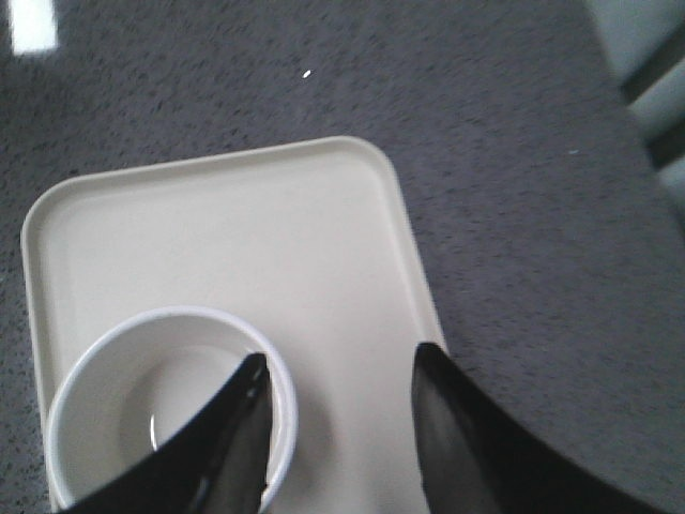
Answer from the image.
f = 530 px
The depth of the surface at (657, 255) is 37.6 cm.
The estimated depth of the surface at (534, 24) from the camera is 42.3 cm.
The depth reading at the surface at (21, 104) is 33.0 cm.
